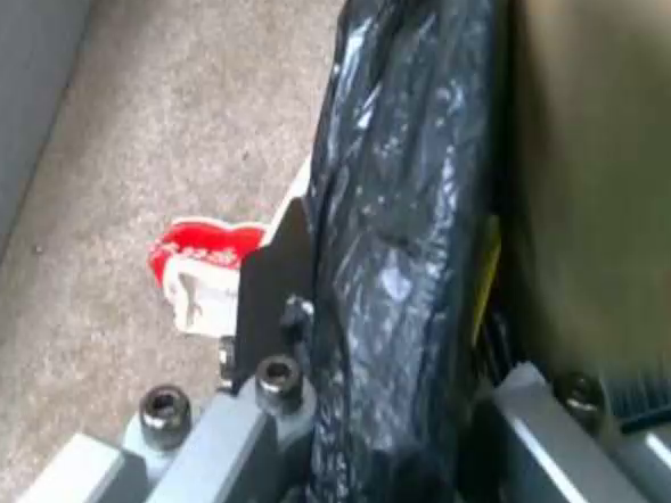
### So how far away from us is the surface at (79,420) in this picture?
Somewhere near 37.8cm.

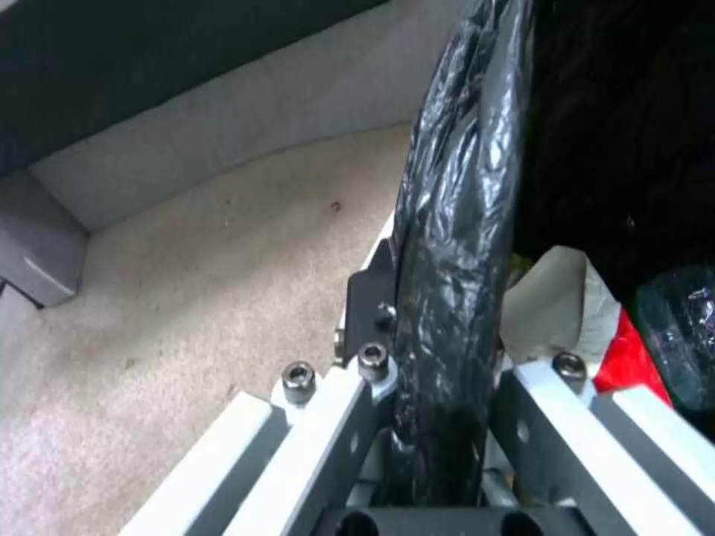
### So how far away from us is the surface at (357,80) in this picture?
Somewhere near 55.9cm.

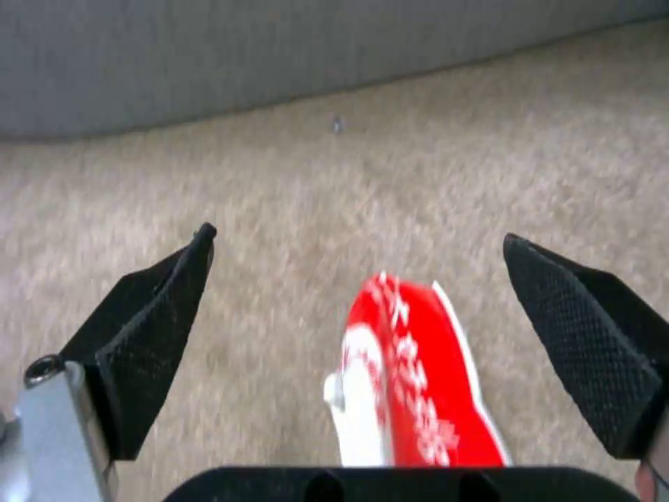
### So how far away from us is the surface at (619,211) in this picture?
Somewhere near 28.1cm.

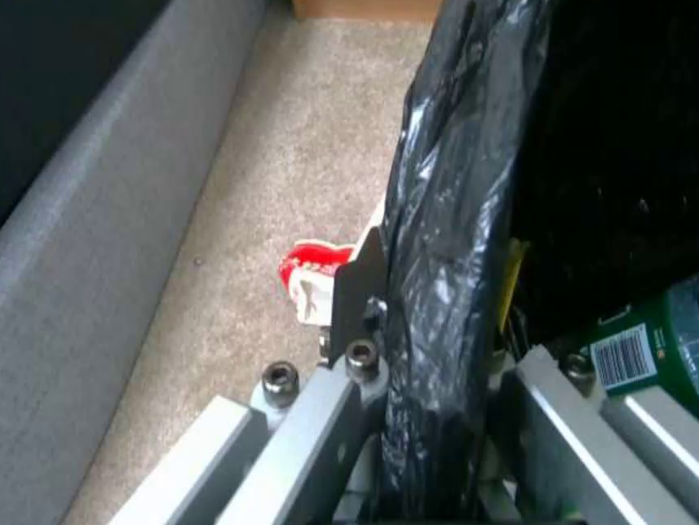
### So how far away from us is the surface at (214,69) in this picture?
Somewhere near 57.5cm.

